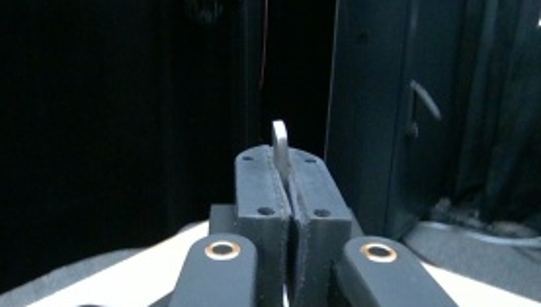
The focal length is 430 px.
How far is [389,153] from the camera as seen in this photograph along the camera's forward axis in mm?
1578

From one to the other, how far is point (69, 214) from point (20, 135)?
0.283m

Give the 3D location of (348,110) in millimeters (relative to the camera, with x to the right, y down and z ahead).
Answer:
(290, -162, 1626)

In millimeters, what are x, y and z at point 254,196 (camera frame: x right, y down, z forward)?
(-3, 9, 86)

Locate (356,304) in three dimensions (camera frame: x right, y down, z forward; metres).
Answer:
(0.014, 0.024, 0.068)

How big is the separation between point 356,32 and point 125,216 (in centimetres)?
103.8

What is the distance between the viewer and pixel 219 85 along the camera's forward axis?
1591 mm

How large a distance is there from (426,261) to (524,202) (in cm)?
56.5

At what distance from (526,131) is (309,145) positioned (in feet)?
3.223

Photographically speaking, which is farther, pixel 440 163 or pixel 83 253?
pixel 440 163

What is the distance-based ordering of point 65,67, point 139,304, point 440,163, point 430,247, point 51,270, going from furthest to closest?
point 440,163, point 430,247, point 51,270, point 65,67, point 139,304

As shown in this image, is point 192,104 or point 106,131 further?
point 192,104

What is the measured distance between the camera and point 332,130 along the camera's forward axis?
1672mm

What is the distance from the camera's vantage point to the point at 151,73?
4.482 feet

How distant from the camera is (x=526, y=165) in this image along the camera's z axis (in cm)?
188.7

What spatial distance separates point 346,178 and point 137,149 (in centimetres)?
80.7

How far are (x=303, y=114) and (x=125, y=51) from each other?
2.123 ft

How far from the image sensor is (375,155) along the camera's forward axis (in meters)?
1.605

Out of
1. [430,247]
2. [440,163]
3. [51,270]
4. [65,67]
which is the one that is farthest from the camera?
[440,163]

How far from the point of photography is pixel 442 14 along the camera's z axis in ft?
5.474

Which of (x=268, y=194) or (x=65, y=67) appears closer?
(x=268, y=194)

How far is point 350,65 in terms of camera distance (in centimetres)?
158.8

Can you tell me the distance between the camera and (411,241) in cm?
185.7
